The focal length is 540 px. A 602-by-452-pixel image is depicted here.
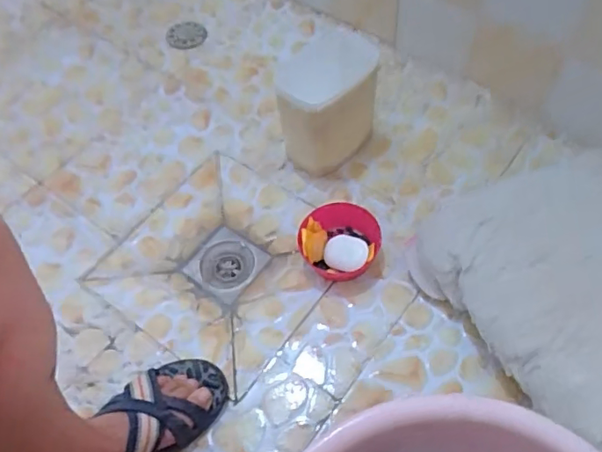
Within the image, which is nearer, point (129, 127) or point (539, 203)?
point (539, 203)

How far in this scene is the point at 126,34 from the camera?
1.013 meters

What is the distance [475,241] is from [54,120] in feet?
2.329

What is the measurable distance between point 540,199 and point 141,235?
57.5cm

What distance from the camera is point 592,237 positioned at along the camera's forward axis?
67.5cm

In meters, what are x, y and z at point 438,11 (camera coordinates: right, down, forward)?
(0.231, -0.358, 0.893)

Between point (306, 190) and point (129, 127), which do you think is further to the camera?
point (129, 127)

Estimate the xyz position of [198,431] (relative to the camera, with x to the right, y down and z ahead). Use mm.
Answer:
(-124, 248, 653)

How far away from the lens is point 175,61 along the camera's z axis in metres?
1.013

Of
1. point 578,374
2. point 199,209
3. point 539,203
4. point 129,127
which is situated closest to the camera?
point 578,374

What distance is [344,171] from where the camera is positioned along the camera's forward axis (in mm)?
850

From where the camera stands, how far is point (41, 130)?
92.5 cm

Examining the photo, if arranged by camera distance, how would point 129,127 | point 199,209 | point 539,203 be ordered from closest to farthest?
point 539,203
point 199,209
point 129,127

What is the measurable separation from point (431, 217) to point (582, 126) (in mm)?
293

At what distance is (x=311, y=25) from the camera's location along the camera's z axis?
3.419 feet

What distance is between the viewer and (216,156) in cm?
89.7

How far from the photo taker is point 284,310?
747 mm

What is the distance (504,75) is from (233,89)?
0.479 metres

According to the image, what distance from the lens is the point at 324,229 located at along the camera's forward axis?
784 mm

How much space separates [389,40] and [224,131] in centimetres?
35.1

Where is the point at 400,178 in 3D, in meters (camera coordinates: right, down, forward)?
(0.157, -0.076, 0.840)

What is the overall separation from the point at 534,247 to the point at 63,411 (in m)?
0.561

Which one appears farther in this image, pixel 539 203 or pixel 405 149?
pixel 405 149
